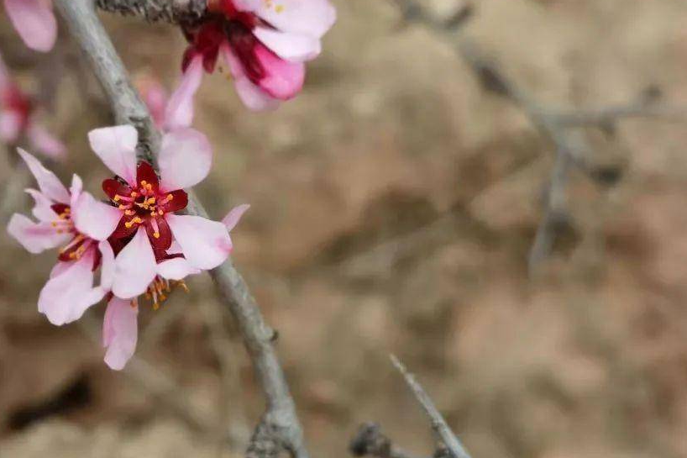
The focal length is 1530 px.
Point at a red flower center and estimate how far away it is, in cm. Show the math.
Location: (144, 208)
Endpoints: (138, 163), (159, 255)
Span in pixels = √((159 − 138)² + (255 − 163)²) = 94 px
True span ≈ 1.5 cm
Depth = focal length × true span / span in pixels = 1530 × 1.5 / 94 = 24.4 cm
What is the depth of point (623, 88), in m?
0.442
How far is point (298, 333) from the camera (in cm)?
44.2
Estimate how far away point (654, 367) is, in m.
0.417
